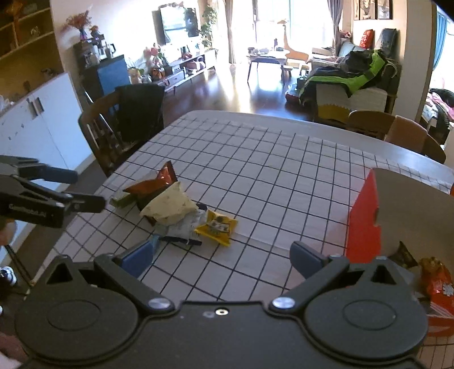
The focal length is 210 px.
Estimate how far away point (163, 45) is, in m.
2.65
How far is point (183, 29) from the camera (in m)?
2.90
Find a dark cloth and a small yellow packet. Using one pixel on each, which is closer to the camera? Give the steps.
Dark cloth: pixel (139, 114), depth ≈ 107.1 cm
Small yellow packet: pixel (218, 227), depth ≈ 31.4 cm
Compare the depths: 31.4 < 107.1
Answer: small yellow packet
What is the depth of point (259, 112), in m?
2.38
